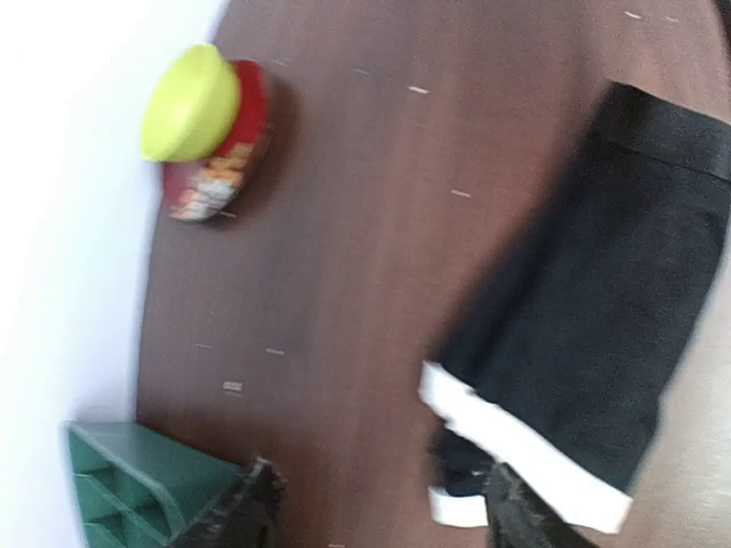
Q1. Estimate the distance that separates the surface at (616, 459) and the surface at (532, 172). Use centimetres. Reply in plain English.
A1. Just about 14.8cm.

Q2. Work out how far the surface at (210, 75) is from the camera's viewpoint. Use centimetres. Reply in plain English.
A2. 24.7cm or so.

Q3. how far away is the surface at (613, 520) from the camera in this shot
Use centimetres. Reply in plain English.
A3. Roughly 12.6cm.

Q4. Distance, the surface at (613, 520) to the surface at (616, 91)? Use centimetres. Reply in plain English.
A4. Roughly 20.2cm.

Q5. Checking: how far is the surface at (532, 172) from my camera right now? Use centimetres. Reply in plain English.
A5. Its depth is about 18.9cm.

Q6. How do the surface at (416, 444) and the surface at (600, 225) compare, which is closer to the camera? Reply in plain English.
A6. The surface at (600, 225) is closer.

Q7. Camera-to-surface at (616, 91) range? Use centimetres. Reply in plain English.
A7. 14.9cm, roughly.

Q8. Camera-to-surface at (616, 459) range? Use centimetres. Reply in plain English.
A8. That's 13.1cm.

